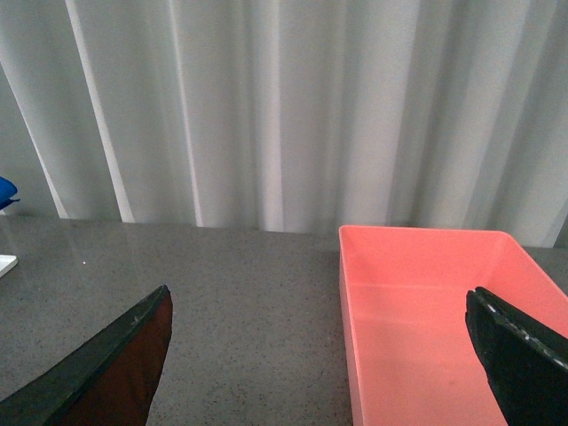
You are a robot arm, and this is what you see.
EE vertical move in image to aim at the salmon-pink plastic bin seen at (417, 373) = Down
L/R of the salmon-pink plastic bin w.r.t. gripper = Right
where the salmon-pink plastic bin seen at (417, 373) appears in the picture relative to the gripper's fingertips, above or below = Below
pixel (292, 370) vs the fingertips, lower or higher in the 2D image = Lower
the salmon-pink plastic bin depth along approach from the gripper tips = 0.189 metres
